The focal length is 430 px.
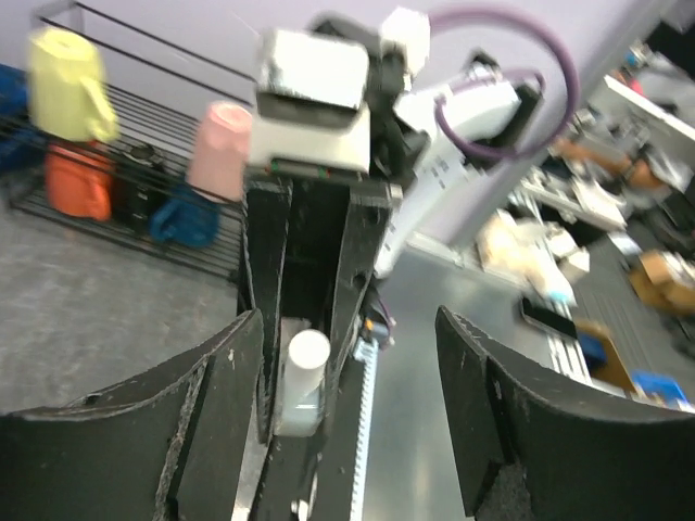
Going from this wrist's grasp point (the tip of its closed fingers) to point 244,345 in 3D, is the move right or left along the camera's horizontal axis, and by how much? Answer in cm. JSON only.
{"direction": "left", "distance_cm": 3.0}

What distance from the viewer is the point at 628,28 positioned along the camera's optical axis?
2.028 ft

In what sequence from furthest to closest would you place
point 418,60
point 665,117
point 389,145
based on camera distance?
1. point 665,117
2. point 389,145
3. point 418,60

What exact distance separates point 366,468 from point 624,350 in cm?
237.9

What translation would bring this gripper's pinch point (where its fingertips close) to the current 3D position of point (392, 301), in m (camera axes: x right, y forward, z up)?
(0.073, 0.639, -0.054)

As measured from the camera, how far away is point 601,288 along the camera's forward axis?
107.64 inches

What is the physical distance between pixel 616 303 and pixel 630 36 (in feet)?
8.188

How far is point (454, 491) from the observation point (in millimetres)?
589

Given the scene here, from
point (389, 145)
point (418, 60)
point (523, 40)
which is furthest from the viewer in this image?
point (523, 40)

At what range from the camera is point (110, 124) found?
0.533m

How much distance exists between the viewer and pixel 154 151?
61.8 centimetres

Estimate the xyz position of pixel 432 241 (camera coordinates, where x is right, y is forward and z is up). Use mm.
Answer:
(176, 950, 46)

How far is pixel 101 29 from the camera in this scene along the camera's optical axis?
0.727 metres

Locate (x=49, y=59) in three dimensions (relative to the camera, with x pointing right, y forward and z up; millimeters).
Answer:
(-346, 478, 231)

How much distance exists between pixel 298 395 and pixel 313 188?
0.304ft

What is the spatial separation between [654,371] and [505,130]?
2.528 m

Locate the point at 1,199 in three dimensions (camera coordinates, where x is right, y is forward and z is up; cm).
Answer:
(-51.2, 61.2, 9.1)

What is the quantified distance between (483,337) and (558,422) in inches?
2.11

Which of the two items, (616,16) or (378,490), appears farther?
(616,16)

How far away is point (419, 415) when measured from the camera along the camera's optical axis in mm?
649

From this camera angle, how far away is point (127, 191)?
604mm

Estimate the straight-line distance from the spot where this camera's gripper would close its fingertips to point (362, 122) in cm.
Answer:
10.0

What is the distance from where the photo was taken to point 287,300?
24.4cm

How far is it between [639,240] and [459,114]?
3.840 meters

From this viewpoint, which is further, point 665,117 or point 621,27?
point 665,117

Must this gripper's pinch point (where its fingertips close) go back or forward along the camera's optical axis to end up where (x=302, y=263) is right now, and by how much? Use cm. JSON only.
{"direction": "forward", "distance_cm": 7.9}

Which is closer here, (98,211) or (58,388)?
(58,388)
